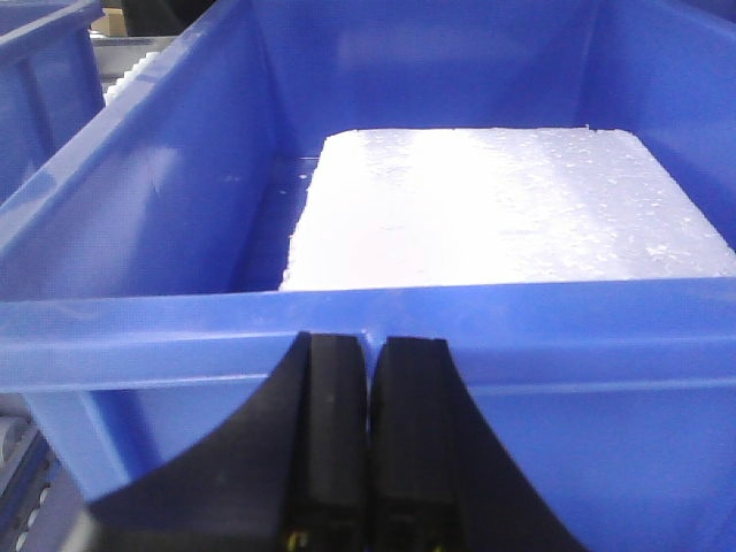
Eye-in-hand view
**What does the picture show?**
A blue plastic bin with a white foam-like slab inside, seen from behind a dark gripper.

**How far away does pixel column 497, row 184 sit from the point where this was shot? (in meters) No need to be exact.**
0.39 meters

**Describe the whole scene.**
A blue plastic bin fills most of the view, with a white, foam-like slab lying inside it toward the right. Part of another blue bin is visible at the left edge, and what looks like a metal frame with rollers shows beside them. Dark gripper fingers reach up from the bottom of the view in front of the bin's near side.

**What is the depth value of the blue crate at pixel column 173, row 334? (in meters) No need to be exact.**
0.12 meters

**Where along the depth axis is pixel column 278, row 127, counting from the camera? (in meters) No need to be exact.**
0.55 meters

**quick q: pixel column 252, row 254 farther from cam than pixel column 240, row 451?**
yes

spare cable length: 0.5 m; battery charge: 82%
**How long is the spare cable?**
0.5 m

